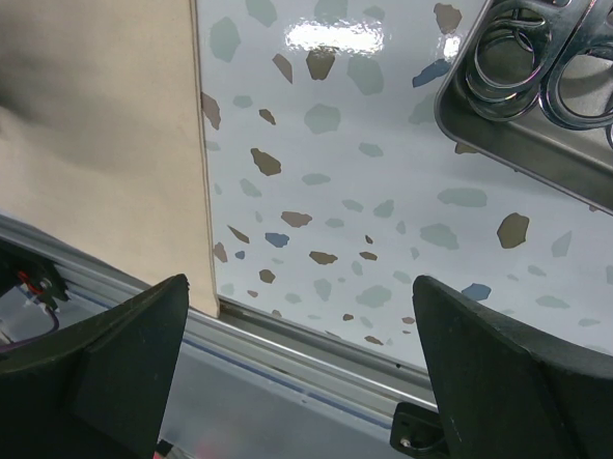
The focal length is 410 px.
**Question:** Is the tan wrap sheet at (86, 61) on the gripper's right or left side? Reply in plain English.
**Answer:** I'm going with left.

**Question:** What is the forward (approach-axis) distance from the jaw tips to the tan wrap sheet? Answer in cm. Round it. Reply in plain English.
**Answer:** Close to 14 cm.

